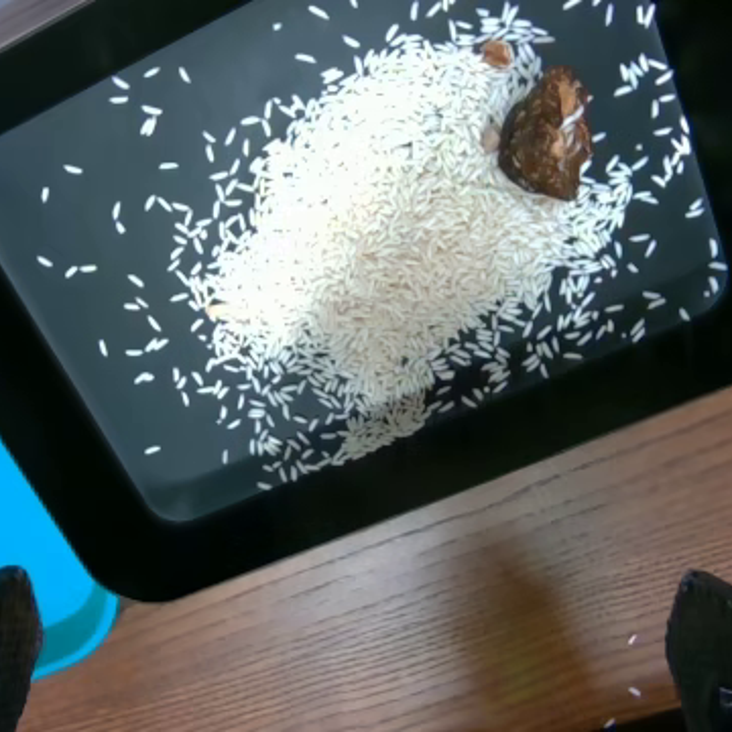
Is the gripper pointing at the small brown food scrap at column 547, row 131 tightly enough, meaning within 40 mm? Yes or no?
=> no
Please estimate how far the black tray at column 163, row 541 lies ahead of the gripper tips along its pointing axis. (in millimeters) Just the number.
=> 145
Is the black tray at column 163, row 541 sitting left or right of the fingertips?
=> left
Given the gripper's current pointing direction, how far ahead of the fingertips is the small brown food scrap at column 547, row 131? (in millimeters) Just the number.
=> 146
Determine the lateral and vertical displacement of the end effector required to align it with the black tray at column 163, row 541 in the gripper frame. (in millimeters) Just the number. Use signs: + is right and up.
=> (-78, -109)
